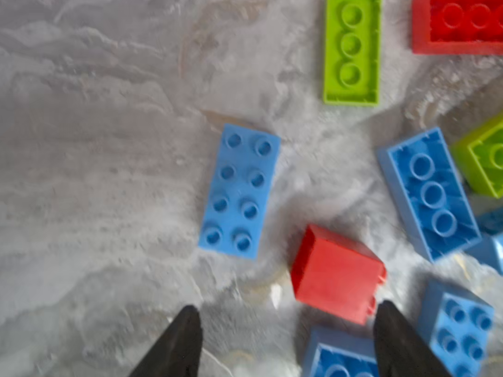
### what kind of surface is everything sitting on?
it's a mottled grey surface with shiny light reflections on it.

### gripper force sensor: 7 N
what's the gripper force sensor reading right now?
7 N

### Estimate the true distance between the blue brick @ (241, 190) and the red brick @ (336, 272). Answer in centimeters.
I get 6.4 centimeters.

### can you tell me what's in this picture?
several red, blue and green toy building bricks are scattered on a grey surface, with dark gripper fingers showing at the bottom edge.

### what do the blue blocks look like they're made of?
hard plastic

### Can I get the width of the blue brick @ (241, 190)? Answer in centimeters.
Somewhere near 3.2 centimeters.

